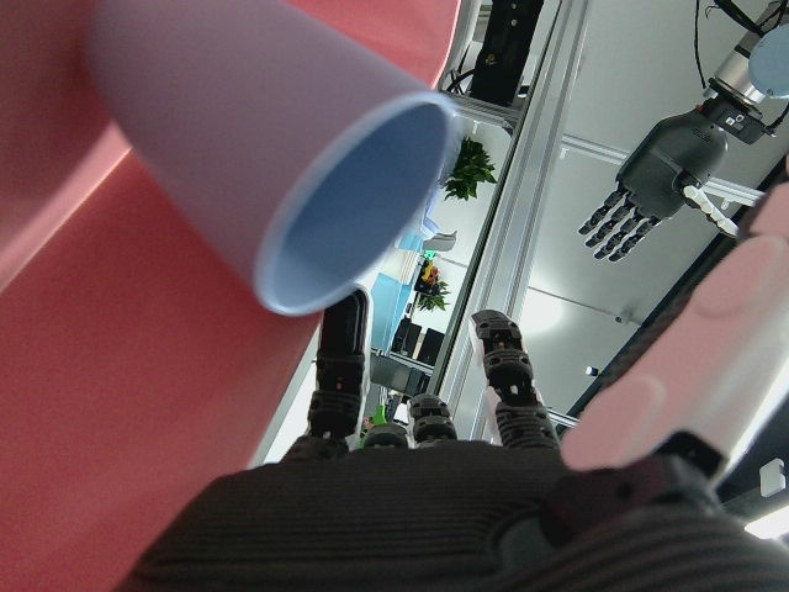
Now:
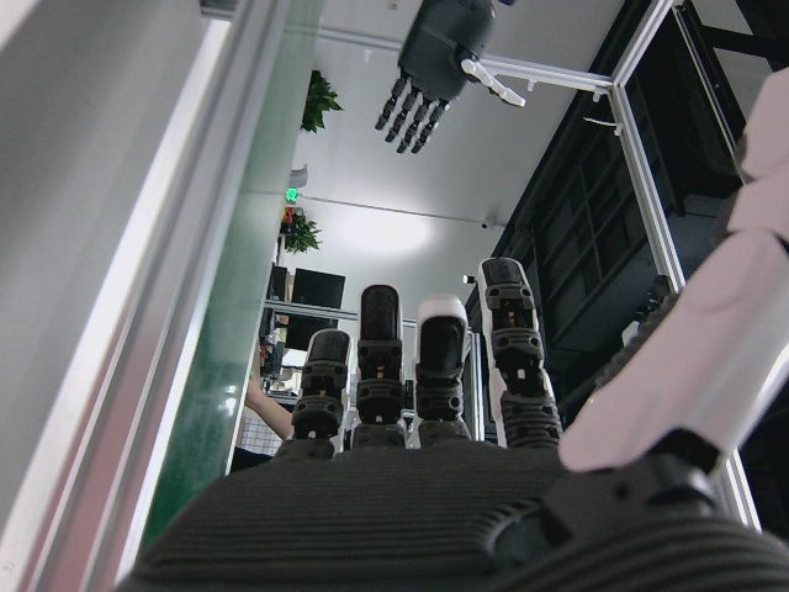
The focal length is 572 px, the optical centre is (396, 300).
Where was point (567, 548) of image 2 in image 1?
on the gripper
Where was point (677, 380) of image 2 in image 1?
on the gripper
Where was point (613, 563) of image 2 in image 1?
on the gripper
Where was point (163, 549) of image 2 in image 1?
on the gripper
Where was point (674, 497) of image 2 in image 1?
on the gripper
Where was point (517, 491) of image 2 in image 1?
on the gripper
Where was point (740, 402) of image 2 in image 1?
on the gripper
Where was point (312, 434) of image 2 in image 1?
on the gripper
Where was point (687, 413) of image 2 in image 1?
on the gripper
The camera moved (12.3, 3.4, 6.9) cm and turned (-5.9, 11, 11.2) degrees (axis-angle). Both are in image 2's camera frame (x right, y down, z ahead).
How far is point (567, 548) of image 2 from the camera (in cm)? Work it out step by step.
Same point in image 1: it moves with the camera, so can't triangulate
Depth by eye ≈ 6.5 cm
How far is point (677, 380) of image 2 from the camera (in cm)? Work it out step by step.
Same point in image 1: it moves with the camera, so can't triangulate
Depth by eye ≈ 7.4 cm
